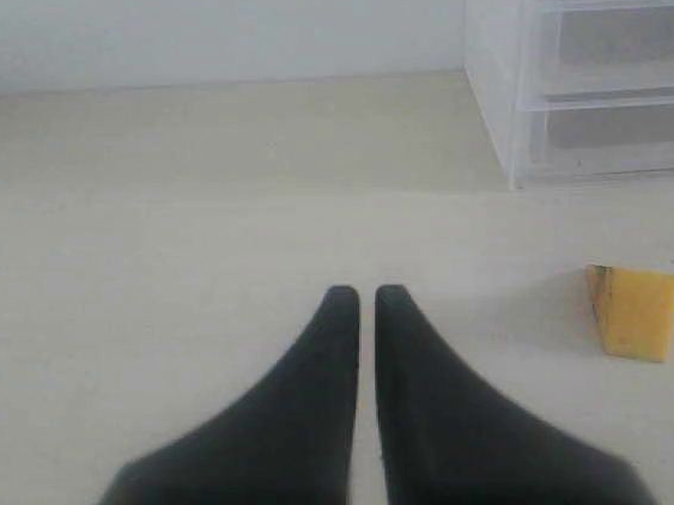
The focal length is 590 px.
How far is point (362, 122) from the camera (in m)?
0.585
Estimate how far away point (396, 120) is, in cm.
58.5
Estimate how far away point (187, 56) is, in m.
0.662
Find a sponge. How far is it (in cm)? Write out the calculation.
Position in the image: (636, 309)
Opposite edges: (624, 357), (634, 270)
Apparent size = sqrt((634 - 624)**2 + (357 - 270)**2) = 88 px
Real size ~ 5.0 cm
Distance = focal length * real size / apparent size = 590 * 5.0 / 88 = 33.5 cm
